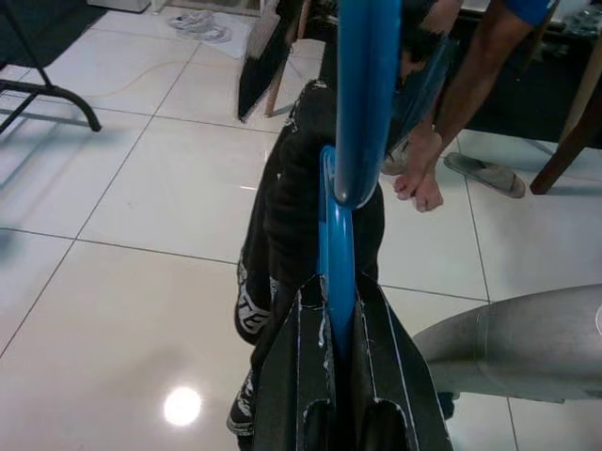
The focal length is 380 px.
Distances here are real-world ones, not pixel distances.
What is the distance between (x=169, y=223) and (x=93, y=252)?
190 mm

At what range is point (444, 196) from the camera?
115.6cm

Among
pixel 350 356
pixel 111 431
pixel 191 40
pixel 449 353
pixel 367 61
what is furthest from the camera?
pixel 191 40

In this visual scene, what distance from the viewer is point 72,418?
0.71 m

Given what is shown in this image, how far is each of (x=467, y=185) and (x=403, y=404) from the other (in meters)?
1.25

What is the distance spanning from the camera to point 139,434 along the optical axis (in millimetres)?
704

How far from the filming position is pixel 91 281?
2.873 ft

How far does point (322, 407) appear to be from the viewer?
0.07m

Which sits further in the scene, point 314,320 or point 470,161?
point 470,161

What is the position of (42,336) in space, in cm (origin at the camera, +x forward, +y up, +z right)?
(79.7, -24.2, -54.6)

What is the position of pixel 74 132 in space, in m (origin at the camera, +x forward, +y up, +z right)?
(1.151, 0.279, -0.690)

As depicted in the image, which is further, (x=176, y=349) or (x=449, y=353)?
(x=176, y=349)

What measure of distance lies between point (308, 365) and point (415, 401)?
2.0 centimetres

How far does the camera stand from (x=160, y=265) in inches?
35.80

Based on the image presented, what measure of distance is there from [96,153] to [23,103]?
214mm

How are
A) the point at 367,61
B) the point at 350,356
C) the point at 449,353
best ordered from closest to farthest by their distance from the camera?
1. the point at 367,61
2. the point at 350,356
3. the point at 449,353

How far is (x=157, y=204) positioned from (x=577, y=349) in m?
0.95

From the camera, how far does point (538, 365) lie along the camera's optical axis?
1.047 feet

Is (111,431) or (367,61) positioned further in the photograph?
(111,431)

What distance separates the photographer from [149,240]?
94.8 centimetres

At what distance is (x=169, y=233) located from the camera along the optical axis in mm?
963

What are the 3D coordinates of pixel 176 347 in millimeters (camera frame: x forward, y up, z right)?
(803, -265, -265)

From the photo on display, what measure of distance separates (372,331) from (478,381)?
1.255ft
